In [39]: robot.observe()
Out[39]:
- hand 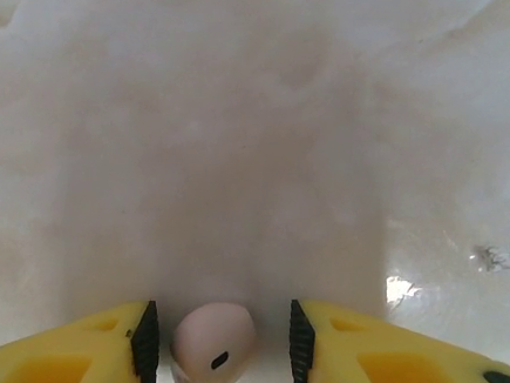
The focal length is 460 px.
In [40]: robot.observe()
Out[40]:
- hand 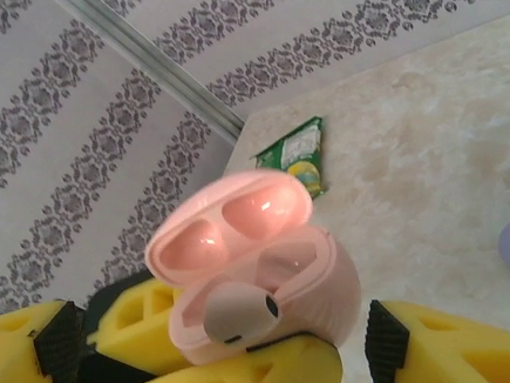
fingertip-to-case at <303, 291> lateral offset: Right by 1.8 centimeters.
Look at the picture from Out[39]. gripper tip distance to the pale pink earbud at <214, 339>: 0.7 centimeters.
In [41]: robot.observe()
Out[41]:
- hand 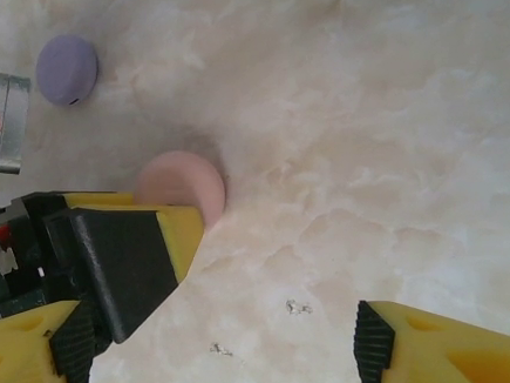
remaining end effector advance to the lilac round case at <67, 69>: 23.1 centimeters.
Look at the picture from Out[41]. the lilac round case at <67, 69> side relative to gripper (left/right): Left.
